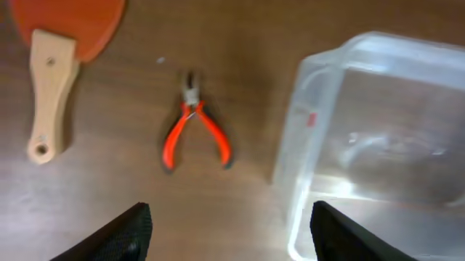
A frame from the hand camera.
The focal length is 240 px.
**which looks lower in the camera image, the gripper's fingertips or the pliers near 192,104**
The gripper's fingertips are lower in the camera image.

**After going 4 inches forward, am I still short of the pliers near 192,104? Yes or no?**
Yes.

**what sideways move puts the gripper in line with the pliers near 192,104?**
4.2 centimeters to the left, roughly.

